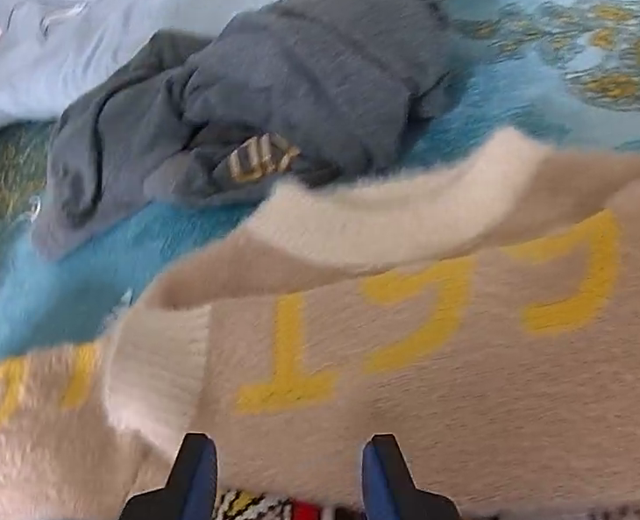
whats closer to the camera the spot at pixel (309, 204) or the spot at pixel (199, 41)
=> The spot at pixel (309, 204)
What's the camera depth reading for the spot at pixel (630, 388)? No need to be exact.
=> 14cm
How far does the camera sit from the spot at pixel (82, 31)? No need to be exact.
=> 54cm
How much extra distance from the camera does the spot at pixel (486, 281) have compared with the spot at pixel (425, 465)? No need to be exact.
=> 3cm
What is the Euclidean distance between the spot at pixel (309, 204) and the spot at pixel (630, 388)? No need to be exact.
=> 18cm
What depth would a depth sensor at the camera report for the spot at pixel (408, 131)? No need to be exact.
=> 32cm
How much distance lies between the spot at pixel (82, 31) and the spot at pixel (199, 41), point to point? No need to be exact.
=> 20cm
